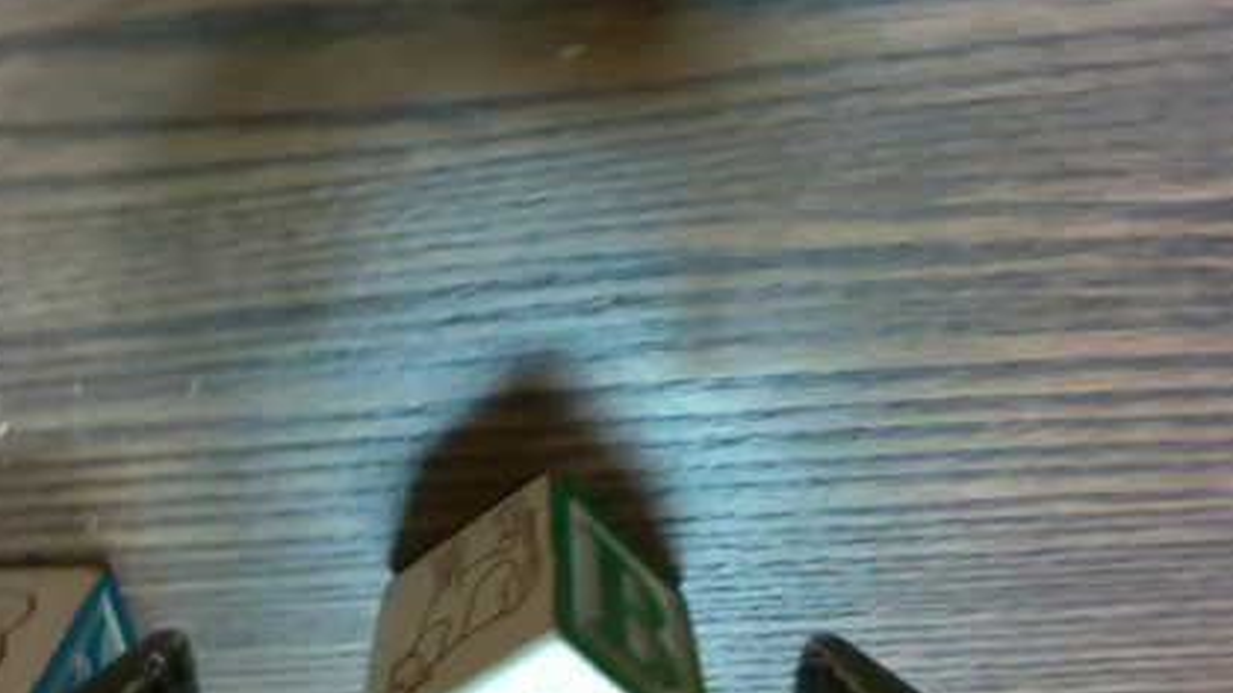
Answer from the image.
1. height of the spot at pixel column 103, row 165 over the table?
It's 0.0 inches up.
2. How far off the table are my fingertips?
The drop is 1.4 inches.
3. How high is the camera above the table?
It's 4.1 inches up.
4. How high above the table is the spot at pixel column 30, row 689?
Its height is 0.9 inches.
